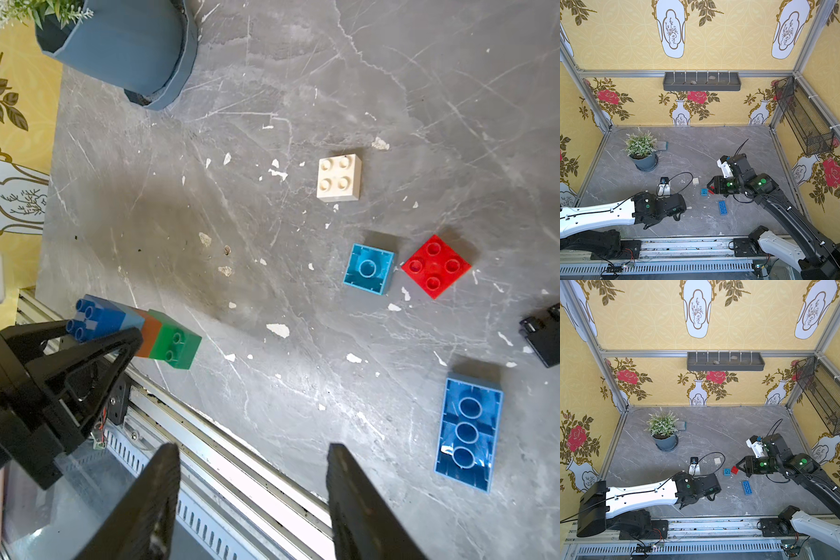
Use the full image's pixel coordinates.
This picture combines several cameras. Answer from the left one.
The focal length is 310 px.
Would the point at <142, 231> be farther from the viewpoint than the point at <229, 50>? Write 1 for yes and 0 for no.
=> 1
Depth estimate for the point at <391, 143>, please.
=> 10.8 in
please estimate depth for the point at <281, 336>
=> 12.5 in
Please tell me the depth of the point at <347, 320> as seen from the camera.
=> 11.4 in
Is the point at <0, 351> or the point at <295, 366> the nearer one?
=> the point at <0, 351>
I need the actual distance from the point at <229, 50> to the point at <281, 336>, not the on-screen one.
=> 12.1 in
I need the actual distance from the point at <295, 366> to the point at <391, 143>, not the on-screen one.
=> 8.0 in
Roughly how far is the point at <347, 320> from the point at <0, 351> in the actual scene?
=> 10.0 in
